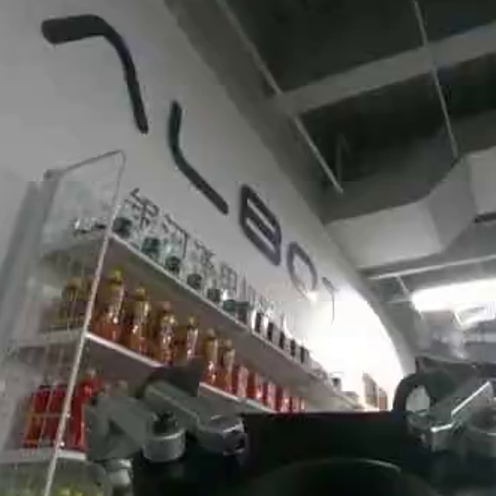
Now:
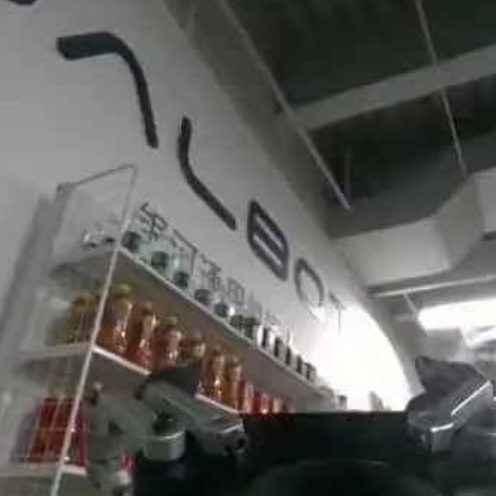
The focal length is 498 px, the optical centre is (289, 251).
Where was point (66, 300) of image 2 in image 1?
[58, 287]
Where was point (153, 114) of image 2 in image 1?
[142, 100]
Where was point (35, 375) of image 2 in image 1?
[29, 361]
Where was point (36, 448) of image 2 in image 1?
[31, 434]
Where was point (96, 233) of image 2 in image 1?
[87, 219]
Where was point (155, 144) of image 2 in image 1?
[144, 129]
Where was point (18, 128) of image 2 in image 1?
[4, 113]
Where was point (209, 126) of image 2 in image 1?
[198, 110]
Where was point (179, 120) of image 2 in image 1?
[168, 105]
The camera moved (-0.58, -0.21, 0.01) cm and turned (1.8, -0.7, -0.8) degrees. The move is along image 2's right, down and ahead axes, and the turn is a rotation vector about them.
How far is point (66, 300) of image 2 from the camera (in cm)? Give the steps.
Same point in image 1: (58, 287)
Lens distortion: small
Without the rotation = (58, 287) rotated by (-1.8, 0.7, 0.8) degrees = (64, 299)
Disparity in x = 64 − 66 = -2 px, too small to triangulate
Depth by eye ≈ 165.1 cm
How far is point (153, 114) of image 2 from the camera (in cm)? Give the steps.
Same point in image 1: (142, 100)
Lens distortion: small
Without the rotation = (142, 100) rotated by (-1.8, 0.7, 0.8) degrees = (152, 115)
Disparity in x = 152 − 153 = -1 px, too small to triangulate
Depth by eye ≈ 252.5 cm
